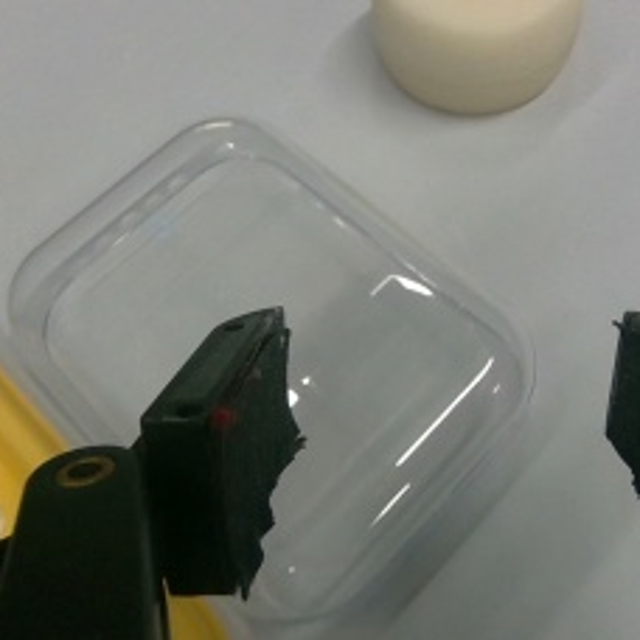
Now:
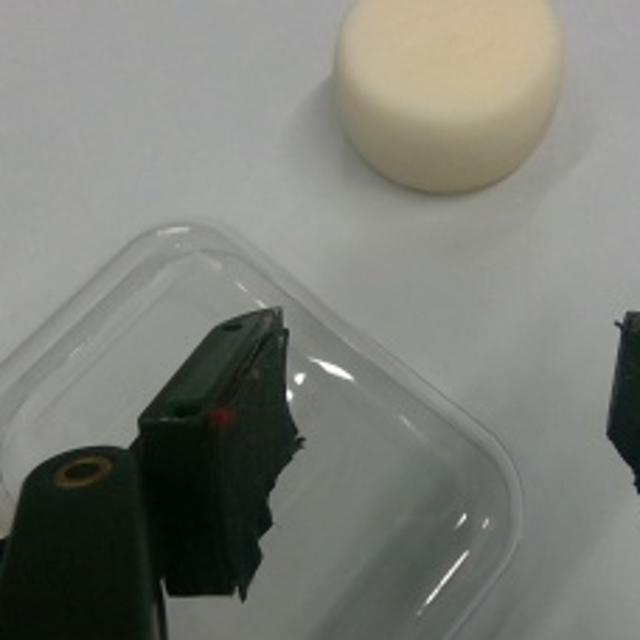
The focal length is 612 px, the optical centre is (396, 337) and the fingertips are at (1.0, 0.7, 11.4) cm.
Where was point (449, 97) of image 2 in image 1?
[477, 13]
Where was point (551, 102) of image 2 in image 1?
[570, 33]
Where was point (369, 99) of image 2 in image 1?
[402, 12]
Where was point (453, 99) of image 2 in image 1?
[480, 15]
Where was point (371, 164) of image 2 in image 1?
[402, 81]
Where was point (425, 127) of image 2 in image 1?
[454, 39]
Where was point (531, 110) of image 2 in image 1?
[550, 36]
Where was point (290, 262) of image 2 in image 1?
[327, 163]
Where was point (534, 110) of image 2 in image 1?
[553, 36]
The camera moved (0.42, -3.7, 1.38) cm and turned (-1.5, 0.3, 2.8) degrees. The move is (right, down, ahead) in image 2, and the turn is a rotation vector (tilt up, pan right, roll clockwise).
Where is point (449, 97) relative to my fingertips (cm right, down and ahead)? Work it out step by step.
Match in image 1: (477, 13)
Lens distortion: small
Without the rotation = (477, 13) rotated by (1.5, -0.3, -2.8) degrees = (458, -11)
Parallax in y = -11 - 97 = -108 px
Pixels from centre = -11 - 337 = -348 px
Depth = (focal length * move down - pixels from centre * move ahead) / parallax = (612 * (-3.7) - (-348) * 1.38) / (-108) = (-2264.4 - (-480.24)) / (-108) = -1784.16 / (-108) = 16.5 cm
Right of the camera = (x - centre x) * depth / focal length = (449 - 396) * 16.5 / 612 = 1.4 cm
Down from the camera = (y - centre y) * depth / focal length = (97 - 337) * 16.5 / 612 = -6.5 cm
From the fingertips = (right, down, depth) - fingertips = (1.4, -6.5, 16.5) - (1.0, 0.7, 11.4) = (0.4, -7.2, 5.1) cm
If I closed now, would that point be between the fingertips? no
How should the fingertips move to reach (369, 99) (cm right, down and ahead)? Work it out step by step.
Match in image 1: (402, 12)
Lens distortion: small
Without the rotation = (402, 12) rotated by (1.5, -0.3, -2.8) degrees = (382, -9)
Parallax in y = -9 - 99 = -108 px
Pixels from centre = -9 - 337 = -346 px
Depth = (focal length * move down - pixels from centre * move ahead) / parallax = (612 * (-3.7) - (-346) * 1.38) / (-108) = (-2264.4 - (-477.48)) / (-108) = -1786.92 / (-108) = 16.5 cm
Right of the camera = (x - centre x) * depth / focal length = (369 - 396) * 16.5 / 612 = -0.7 cm
Down from the camera = (y - centre y) * depth / focal length = (99 - 337) * 16.5 / 612 = -6.4 cm
From the fingertips = (right, down, depth) - fingertips = (-0.7, -6.4, 16.5) - (1.0, 0.7, 11.4) = (-1.7, -7.1, 5.1) cm
If I closed now, would that point be between the fingertips? no
